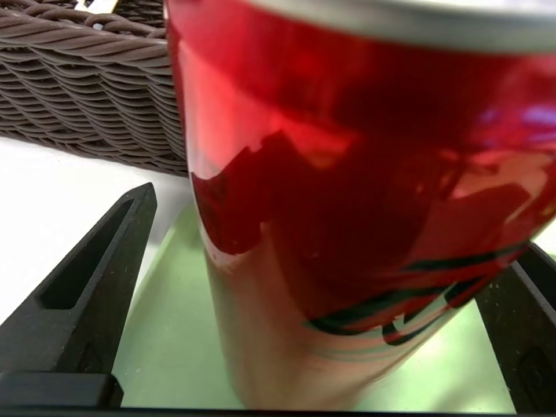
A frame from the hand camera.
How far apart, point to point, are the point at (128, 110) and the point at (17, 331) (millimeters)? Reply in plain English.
The vector from the point at (128, 110) to the point at (17, 331) has a length of 121 mm.
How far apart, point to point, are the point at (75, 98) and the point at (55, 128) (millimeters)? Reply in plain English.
The vector from the point at (75, 98) to the point at (55, 128) has a length of 46 mm.
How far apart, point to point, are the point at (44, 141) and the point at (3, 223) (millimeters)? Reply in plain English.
The vector from the point at (44, 141) to the point at (3, 223) has a length of 55 mm.
